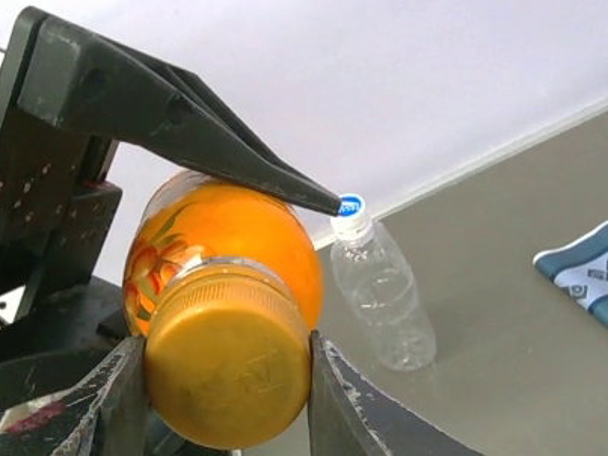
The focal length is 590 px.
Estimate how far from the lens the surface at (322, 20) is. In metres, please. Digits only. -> 0.686
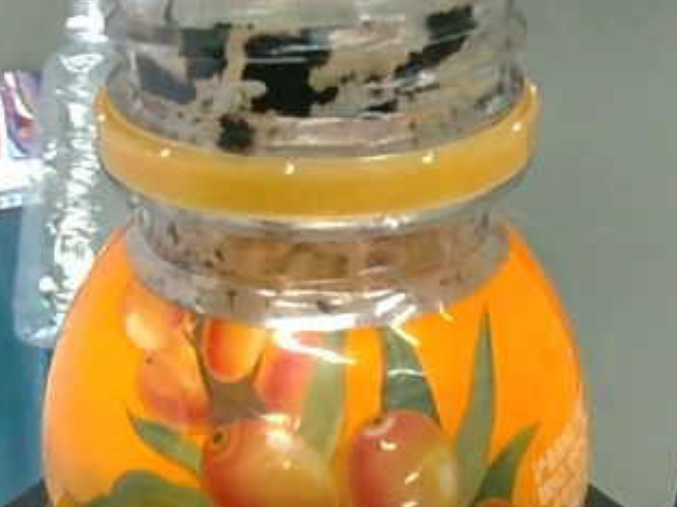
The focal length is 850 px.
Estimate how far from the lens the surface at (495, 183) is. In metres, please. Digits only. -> 0.072
